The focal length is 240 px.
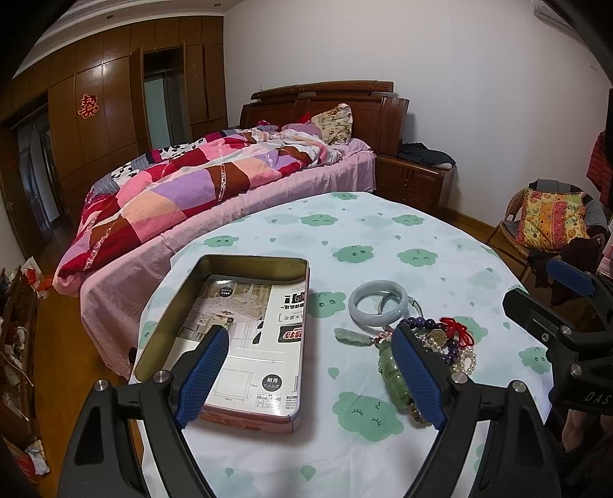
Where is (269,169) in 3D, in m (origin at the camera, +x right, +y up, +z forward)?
(-0.202, 0.484, 1.122)

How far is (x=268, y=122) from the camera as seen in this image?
2.166 meters

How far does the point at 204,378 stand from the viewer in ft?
0.264

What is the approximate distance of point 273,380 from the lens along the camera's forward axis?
0.207m

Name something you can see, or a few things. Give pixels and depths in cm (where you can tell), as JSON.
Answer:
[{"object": "round table", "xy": [383, 238], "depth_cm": 40.3}, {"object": "open rectangular tin", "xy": [233, 333]}]

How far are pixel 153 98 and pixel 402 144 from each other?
3.748 meters

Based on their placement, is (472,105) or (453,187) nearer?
(472,105)

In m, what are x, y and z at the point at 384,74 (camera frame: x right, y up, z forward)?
(0.635, 1.589, 1.428)

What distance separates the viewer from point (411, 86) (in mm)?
1360

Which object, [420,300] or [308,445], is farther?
[420,300]

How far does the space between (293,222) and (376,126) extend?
5.143ft

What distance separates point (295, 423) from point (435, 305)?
22.9 cm

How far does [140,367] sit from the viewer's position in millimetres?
162

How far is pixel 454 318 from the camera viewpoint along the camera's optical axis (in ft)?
0.844

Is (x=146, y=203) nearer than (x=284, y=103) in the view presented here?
Yes

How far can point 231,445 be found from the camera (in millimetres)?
151

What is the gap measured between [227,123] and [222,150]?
2.538m

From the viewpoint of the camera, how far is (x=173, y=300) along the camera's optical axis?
0.753ft
